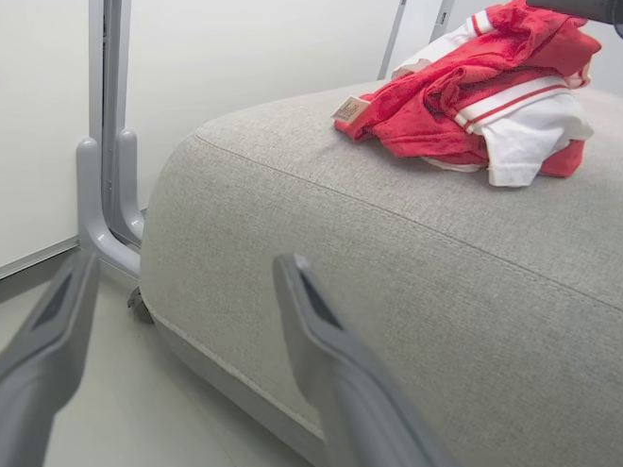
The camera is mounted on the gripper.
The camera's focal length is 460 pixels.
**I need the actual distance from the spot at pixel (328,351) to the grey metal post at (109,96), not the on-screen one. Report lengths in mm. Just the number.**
682

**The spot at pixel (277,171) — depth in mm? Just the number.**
412

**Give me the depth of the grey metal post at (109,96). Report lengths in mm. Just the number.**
644

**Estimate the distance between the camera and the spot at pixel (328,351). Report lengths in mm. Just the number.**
75

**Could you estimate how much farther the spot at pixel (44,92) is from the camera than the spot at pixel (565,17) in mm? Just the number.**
149

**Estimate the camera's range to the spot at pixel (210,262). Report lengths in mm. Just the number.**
443

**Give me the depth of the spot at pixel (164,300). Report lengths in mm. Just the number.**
498

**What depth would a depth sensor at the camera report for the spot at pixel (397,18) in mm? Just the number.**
1476

